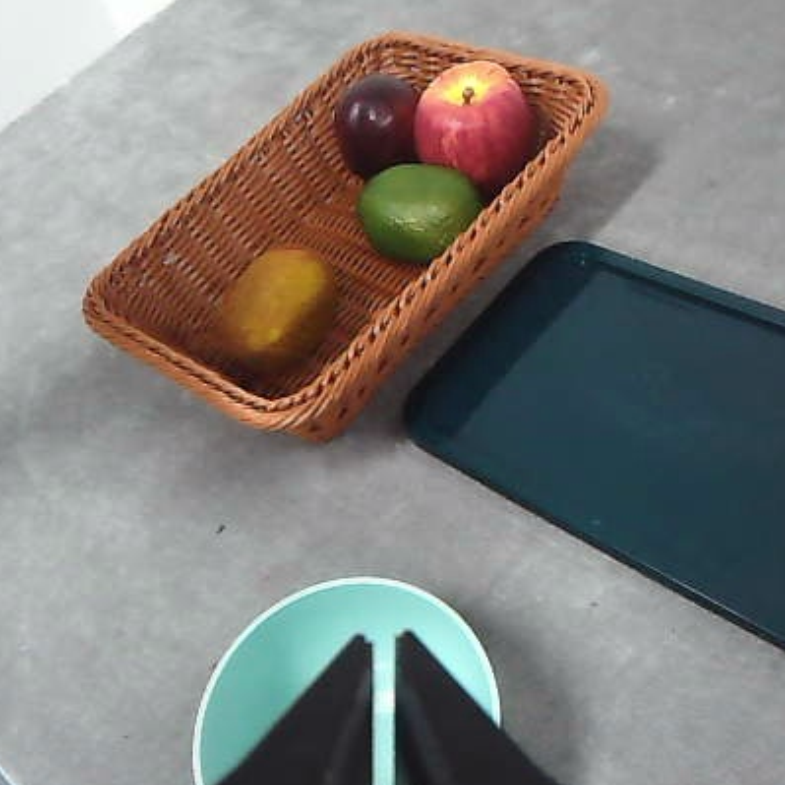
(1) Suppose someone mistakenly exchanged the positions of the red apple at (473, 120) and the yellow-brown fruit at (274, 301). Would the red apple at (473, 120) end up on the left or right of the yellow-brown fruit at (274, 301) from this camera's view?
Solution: left
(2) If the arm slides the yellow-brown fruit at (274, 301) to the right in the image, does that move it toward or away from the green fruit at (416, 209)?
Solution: toward
